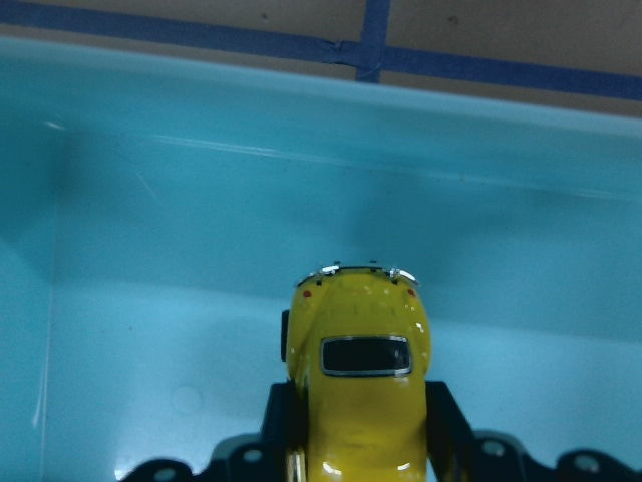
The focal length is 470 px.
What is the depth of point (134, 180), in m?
0.199
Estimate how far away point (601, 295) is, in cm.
20.5
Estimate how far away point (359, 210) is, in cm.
20.1
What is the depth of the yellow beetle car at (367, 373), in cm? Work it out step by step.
Real size ~ 4.3 cm
Edges: (288, 373), (425, 373)
Size in the image = 425 - 288 = 137 px
Distance from the camera = focal length * real size / size in the image = 470 * 4.3 / 137 = 14.8 cm
